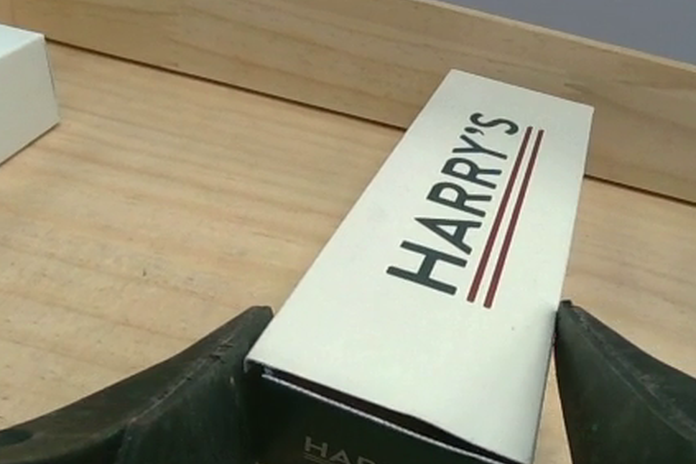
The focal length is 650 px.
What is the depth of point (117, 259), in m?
0.181
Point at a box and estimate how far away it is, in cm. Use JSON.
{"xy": [403, 356], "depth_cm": 12.6}
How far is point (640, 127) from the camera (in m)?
0.255
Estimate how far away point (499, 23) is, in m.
0.245
